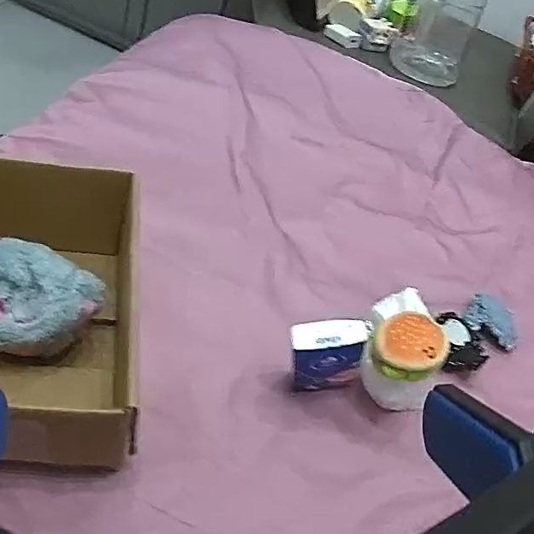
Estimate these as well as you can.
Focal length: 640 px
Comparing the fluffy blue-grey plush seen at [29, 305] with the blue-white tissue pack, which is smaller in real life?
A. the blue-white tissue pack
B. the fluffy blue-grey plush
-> A
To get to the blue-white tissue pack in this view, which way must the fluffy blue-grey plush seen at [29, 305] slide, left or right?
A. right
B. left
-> A
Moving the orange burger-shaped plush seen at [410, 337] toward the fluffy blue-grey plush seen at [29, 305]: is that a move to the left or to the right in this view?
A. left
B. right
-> A
